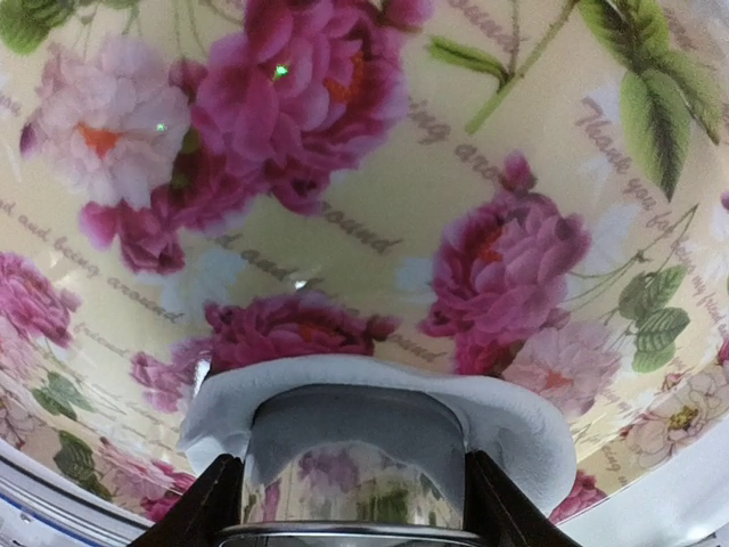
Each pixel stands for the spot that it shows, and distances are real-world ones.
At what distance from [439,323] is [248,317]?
0.03 meters

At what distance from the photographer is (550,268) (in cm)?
6.2

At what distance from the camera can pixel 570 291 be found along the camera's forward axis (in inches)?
2.55

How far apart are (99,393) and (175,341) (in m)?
0.04

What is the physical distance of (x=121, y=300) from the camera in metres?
0.07

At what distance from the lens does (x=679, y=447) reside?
0.268 feet

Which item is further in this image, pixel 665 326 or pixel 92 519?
pixel 92 519

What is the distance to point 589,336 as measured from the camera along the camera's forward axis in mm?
72

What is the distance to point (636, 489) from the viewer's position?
136 millimetres

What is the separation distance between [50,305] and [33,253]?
0.046 feet

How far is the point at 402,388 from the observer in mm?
76

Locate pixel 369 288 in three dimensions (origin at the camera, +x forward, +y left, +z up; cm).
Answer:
(6.5, -0.2, -0.2)

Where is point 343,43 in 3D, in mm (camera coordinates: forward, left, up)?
(44, 2, 29)

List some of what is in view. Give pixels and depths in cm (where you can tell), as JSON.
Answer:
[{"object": "dough", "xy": [376, 382], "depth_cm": 7.1}, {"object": "shiny metal ring cutter", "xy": [354, 472]}]

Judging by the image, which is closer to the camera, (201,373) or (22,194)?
(22,194)

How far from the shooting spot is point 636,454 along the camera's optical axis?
9.1 centimetres

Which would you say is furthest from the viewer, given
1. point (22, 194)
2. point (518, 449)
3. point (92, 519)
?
point (92, 519)

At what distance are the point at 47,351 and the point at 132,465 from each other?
6.1cm
